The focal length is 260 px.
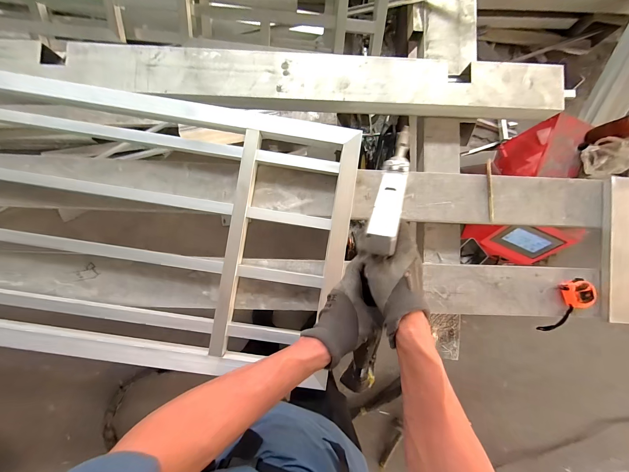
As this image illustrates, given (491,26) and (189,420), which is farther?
(491,26)

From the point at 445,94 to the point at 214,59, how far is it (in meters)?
0.589

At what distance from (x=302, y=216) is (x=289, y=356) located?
37.8 centimetres

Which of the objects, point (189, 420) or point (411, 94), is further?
point (411, 94)

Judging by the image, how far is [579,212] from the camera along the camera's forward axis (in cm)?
67.2

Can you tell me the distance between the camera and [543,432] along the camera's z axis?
4.373 ft

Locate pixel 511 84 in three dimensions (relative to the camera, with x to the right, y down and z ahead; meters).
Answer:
(0.511, -0.393, 0.685)

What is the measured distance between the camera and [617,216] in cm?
65.5

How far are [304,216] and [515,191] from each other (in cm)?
54.0

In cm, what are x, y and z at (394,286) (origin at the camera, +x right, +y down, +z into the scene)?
(9.4, 5.9, 31.2)

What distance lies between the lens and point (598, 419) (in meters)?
1.334

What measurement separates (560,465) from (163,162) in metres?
2.140

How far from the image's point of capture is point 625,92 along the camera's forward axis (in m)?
1.266

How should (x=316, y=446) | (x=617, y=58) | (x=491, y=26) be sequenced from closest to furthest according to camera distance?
(x=316, y=446)
(x=617, y=58)
(x=491, y=26)

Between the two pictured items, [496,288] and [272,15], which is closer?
[496,288]

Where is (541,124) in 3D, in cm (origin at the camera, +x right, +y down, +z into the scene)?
(102.5, -50.2, 119.7)

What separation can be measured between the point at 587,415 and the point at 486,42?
198.6cm

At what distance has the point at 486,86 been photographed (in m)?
0.686

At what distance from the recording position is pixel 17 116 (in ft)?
2.076

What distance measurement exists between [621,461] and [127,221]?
8.540ft

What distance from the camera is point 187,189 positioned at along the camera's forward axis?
0.651 metres

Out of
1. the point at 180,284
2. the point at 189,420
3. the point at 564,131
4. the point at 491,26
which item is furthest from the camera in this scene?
the point at 491,26

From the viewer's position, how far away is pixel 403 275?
1.022ft
